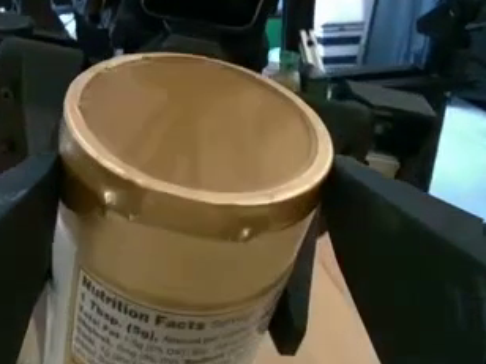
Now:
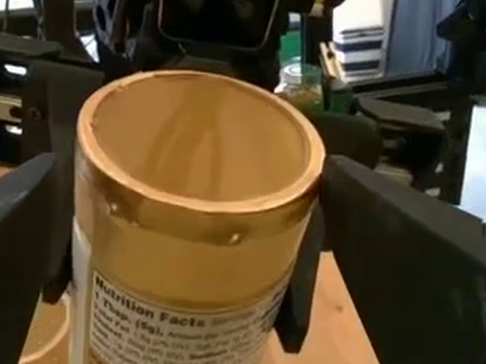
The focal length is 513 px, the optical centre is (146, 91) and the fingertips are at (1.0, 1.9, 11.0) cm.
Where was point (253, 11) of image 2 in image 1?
out of view
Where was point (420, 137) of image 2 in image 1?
[410, 125]
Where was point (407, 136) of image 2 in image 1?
[396, 122]
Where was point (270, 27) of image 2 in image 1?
[261, 5]
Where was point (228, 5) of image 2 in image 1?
out of view
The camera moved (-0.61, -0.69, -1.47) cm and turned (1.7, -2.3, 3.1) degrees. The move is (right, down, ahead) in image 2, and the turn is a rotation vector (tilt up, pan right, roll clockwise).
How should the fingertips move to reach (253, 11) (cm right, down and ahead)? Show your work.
Same point in image 1: out of view, so can't triangulate
Depth by eye ≈ 18.7 cm
Right of the camera = (x - centre x) × depth / focal length = (253 - 146) × 18.7 / 513 = 3.9 cm
Down from the camera = (y - centre y) × depth / focal length = (11 - 91) × 18.7 / 513 = -2.9 cm
Offset = (right, down, depth) - fingertips = (3.9, -2.9, 18.7) - (1.0, 1.9, 11.0) = (2.9, -4.8, 7.7) cm
Would closing now pinch that exact spot? no
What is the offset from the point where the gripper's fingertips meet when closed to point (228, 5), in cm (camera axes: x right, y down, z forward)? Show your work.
Same point in image 1: out of view, so can't triangulate
Depth by eye ≈ 18.7 cm
Right of the camera = (x - centre x) × depth / focal length = (228 - 146) × 18.7 / 513 = 3.0 cm
Down from the camera = (y - centre y) × depth / focal length = (5 - 91) × 18.7 / 513 = -3.1 cm
Offset = (right, down, depth) - fingertips = (3.0, -3.1, 18.7) - (1.0, 1.9, 11.0) = (2.0, -5.0, 7.7) cm
Would closing now pinch that exact spot? no
